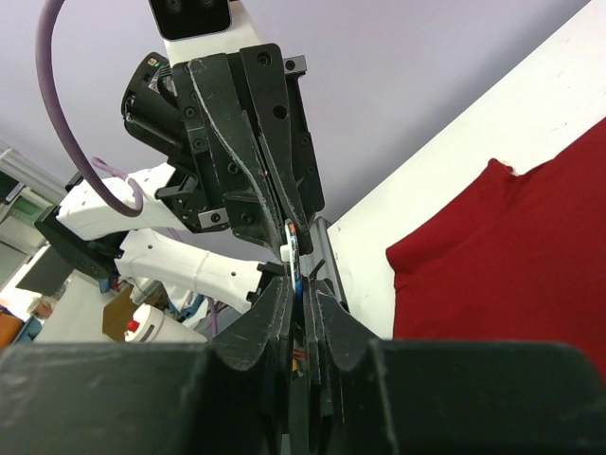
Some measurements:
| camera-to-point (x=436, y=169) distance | 63 cm |
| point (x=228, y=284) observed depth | 51 cm |
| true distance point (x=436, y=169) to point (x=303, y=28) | 32 cm |
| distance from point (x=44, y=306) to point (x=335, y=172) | 219 cm |
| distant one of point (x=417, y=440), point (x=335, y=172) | Point (x=335, y=172) |
